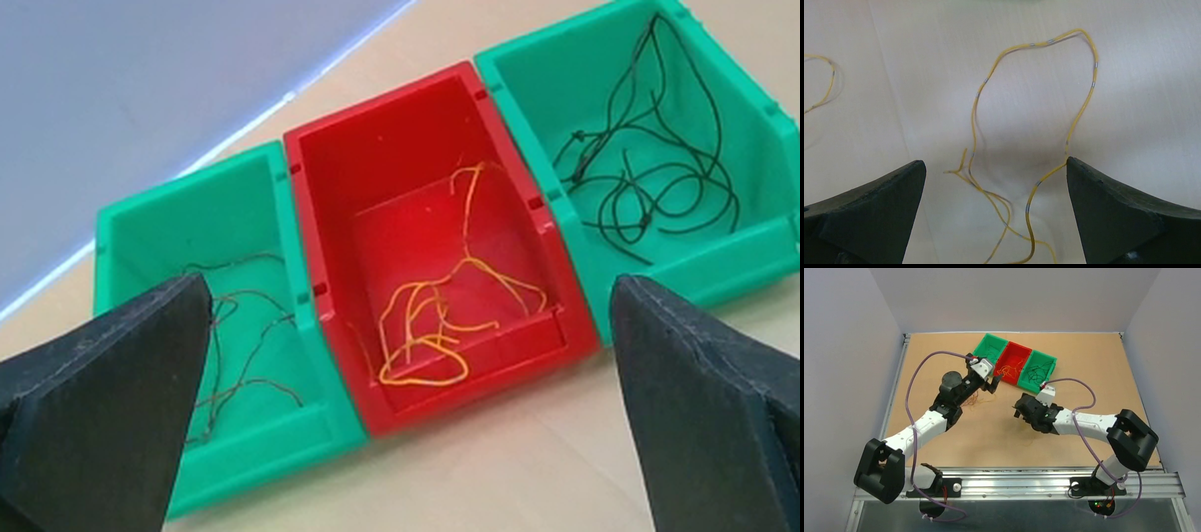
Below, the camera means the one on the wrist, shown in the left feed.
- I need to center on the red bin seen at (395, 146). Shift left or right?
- Pretty sure it's left.
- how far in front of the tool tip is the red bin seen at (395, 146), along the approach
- The red bin seen at (395, 146) is 24.4 cm ahead.
